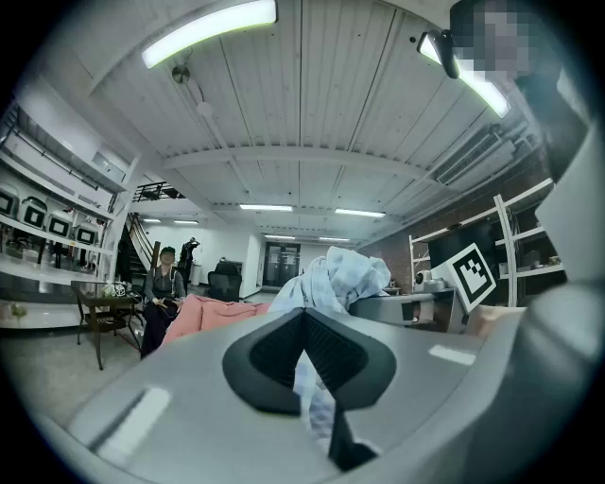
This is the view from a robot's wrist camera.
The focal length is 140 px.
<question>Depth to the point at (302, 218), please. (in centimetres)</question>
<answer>459.9</answer>
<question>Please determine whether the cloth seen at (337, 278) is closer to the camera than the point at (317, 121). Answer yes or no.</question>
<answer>Yes</answer>
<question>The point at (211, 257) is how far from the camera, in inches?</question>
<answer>176.6</answer>
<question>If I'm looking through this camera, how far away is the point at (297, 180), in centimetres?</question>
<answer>286.7</answer>
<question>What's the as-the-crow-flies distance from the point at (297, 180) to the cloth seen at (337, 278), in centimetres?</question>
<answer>300.9</answer>
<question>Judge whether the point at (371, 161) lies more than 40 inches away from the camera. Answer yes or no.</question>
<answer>Yes</answer>
